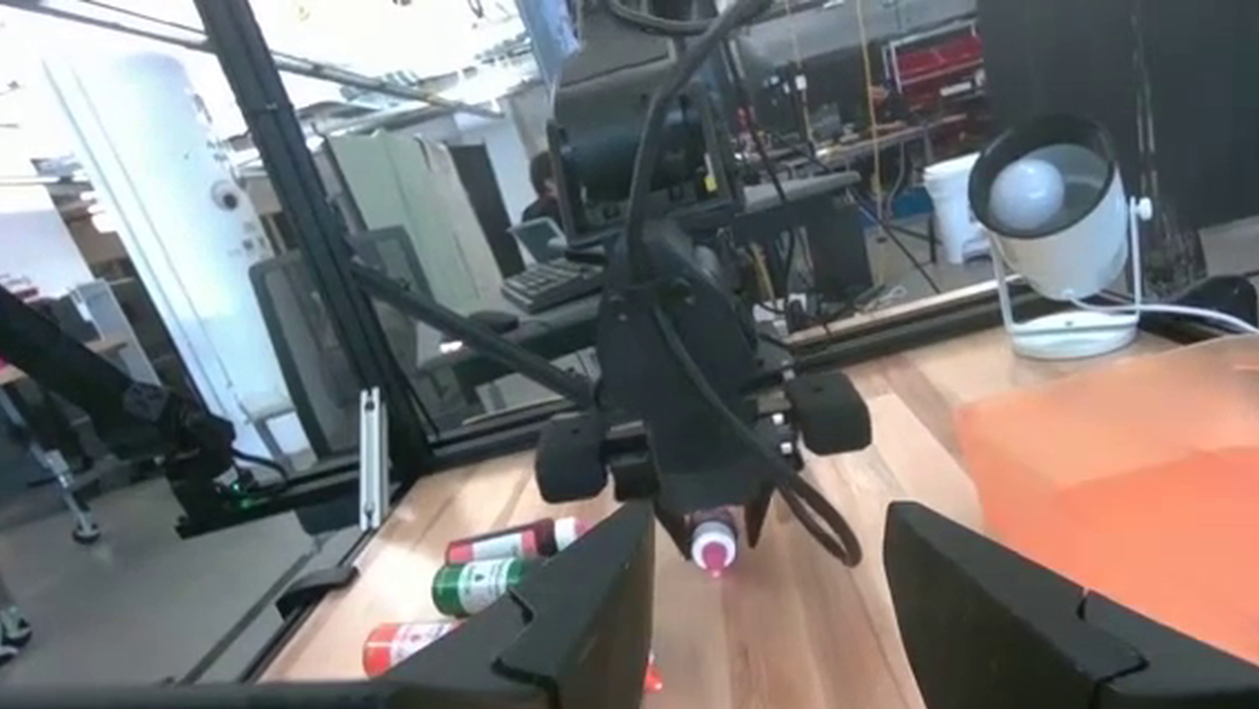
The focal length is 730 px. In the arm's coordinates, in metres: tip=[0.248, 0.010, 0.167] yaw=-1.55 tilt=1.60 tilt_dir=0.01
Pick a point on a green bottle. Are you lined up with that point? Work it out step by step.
Green bottle: pixel (469, 585)
Going straight down, the gripper lands: below the image
Gap right in the image ≈ -0.198 m
Gap up in the image ≈ 0.301 m
Image right, in the arm's axes = (cos(yaw), sin(yaw)) = (cos(-1.55), sin(-1.55)) = (0.021, -1.000)
Image up, in the arm's axes = (-sin(yaw), cos(yaw)) = (1.000, 0.021)
Move = gap right × image right + gap up × image up = -0.198 × (0.021, -1.000) + 0.301 × (1.000, 0.021) = (0.297, 0.204) m
Goal = tip + move = (0.248, 0.010) + (0.297, 0.204) = (0.545, 0.214) m
Distance to move = √(0.297² + 0.204²) = 0.360 m
Lined up (within 0.02 m)? 0.360 ≥ 0.02, so no
